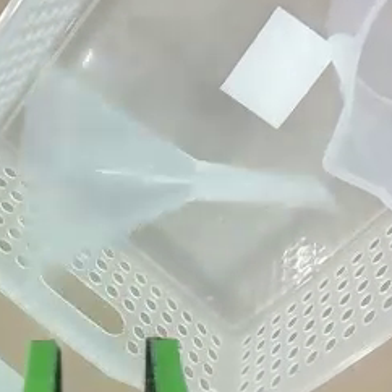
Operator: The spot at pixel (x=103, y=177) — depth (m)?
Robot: 0.324 m.
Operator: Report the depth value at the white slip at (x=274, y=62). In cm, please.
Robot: 28.4 cm.
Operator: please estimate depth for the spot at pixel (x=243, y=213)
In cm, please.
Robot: 32.2 cm.
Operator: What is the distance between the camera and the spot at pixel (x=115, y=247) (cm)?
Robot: 33.8 cm.
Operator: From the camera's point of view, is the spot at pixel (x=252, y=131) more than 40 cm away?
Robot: No.
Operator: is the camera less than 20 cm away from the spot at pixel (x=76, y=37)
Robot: No.
